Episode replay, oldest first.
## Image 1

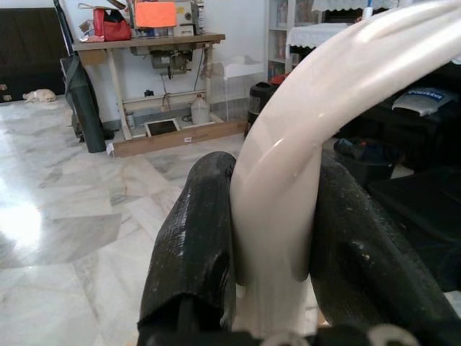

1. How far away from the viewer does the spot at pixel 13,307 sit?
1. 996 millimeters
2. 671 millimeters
1
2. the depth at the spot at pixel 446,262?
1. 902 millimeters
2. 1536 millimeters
1
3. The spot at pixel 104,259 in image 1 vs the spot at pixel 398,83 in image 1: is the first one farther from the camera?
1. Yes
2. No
1
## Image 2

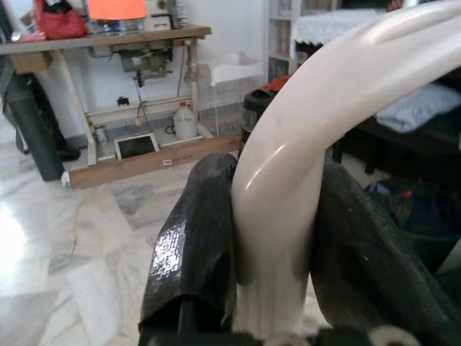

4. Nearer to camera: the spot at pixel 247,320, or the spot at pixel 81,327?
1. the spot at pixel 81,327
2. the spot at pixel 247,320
2
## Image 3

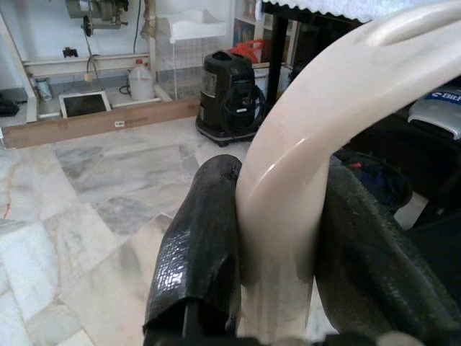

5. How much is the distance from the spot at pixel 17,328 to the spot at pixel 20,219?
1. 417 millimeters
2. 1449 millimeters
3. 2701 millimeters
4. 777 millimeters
1
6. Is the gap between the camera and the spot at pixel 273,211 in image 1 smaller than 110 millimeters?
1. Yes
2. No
1
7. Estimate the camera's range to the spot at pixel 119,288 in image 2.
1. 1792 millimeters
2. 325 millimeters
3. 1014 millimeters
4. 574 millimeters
3
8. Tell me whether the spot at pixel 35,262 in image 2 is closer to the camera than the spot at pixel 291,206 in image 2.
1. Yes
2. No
2
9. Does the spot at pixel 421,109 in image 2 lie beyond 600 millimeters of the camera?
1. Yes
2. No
1
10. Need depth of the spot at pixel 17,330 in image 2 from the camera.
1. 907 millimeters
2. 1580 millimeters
1
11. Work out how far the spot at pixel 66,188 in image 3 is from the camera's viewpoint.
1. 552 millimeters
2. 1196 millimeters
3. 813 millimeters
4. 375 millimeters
2
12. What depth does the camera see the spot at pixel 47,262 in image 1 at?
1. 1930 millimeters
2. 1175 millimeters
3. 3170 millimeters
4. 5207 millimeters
2
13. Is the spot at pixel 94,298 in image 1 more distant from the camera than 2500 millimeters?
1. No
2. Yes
1
